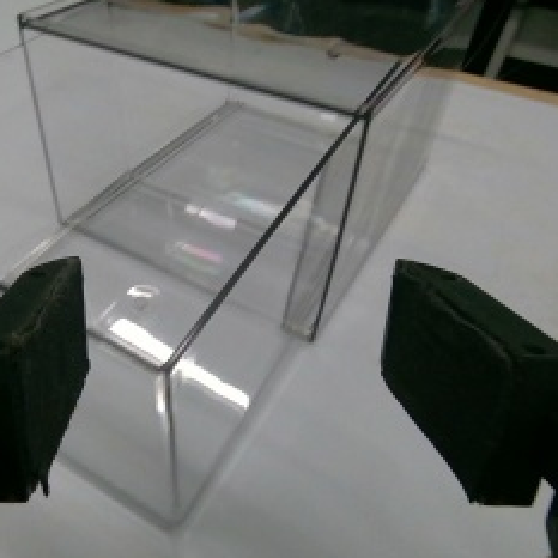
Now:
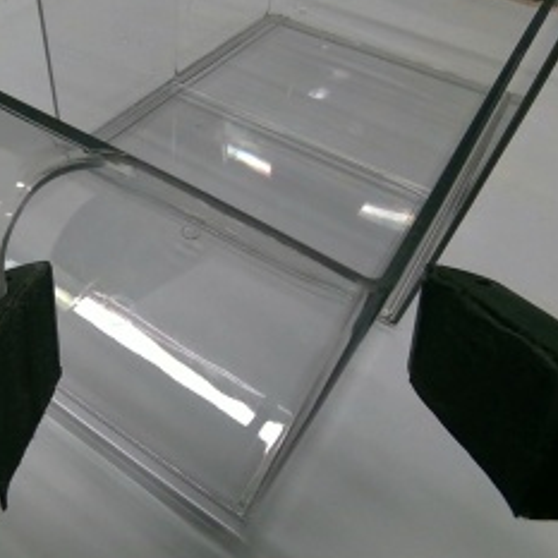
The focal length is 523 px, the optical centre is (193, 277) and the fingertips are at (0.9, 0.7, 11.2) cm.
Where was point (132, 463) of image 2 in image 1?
[94, 474]
